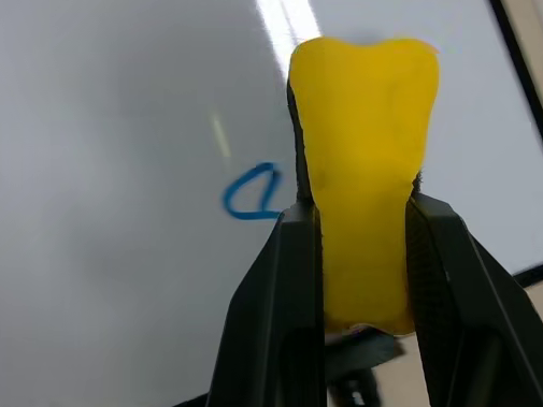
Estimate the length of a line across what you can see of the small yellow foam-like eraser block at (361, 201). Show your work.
Actual span ≈ 6.2 cm
Endpoints: (358, 325), (365, 45)
Apparent span = sqrt((365 - 358)^2 + (325 - 45)^2) = 280 px
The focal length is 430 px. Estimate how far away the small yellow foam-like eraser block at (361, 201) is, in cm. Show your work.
Distance from the camera = focal length * actual span / apparent span = 430 * 6.2 / 280 = 9.5 cm
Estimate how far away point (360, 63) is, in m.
0.10
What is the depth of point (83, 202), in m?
0.12
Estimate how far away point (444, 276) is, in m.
0.07
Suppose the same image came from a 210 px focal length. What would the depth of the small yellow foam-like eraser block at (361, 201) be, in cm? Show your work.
Distance from the camera = focal length * actual span / apparent span = 210 * 6.2 / 280 = 4.7 cm
